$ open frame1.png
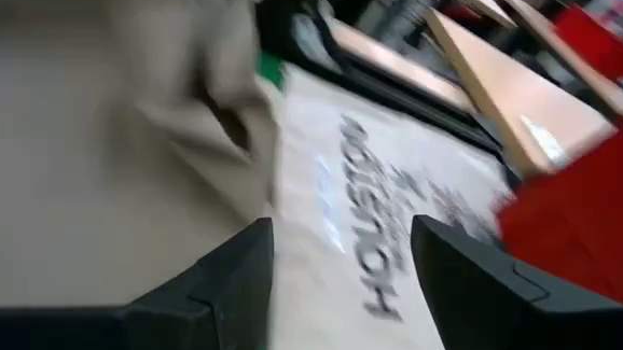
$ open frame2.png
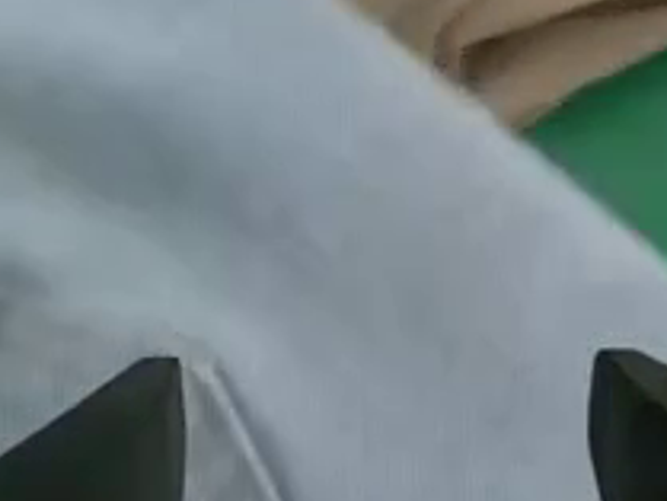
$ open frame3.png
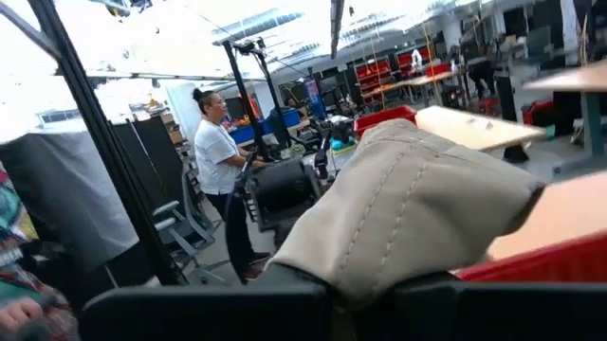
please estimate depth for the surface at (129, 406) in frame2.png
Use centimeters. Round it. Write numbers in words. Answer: Nine centimetres
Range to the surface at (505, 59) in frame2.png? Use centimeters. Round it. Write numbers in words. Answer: Twenty-six centimetres
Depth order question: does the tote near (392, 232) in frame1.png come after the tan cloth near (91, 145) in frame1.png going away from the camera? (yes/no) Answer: Yes
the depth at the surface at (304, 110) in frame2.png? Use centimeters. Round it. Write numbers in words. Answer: Eighteen centimetres
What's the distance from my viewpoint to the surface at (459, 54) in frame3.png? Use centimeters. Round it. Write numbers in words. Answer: Four hundred forty-five centimetres
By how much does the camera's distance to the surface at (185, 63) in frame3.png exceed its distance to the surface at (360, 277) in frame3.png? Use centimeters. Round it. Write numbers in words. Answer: Four hundred thirty centimetres
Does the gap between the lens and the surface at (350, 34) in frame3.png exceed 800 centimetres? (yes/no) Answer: No
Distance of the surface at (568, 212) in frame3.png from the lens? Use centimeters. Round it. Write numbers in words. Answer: Eighty-seven centimetres
